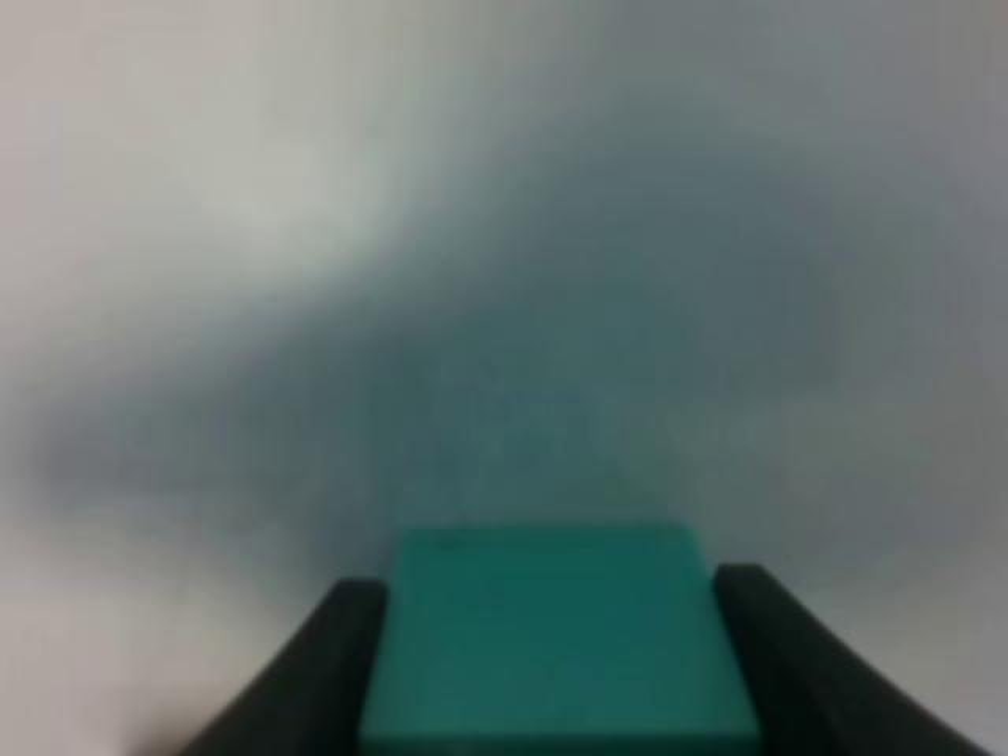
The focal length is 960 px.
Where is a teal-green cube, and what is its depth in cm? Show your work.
Position in the image: (547, 641)
Opposite edges: (381, 641), (728, 641)
Size in the image = 728 - 381 = 347 px
Real size ≈ 4.1 cm
Depth = focal length · real size / size in the image = 960 · 4.1 / 347 = 11.3 cm
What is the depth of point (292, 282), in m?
0.114
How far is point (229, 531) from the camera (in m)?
0.125
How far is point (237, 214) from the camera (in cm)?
11.2
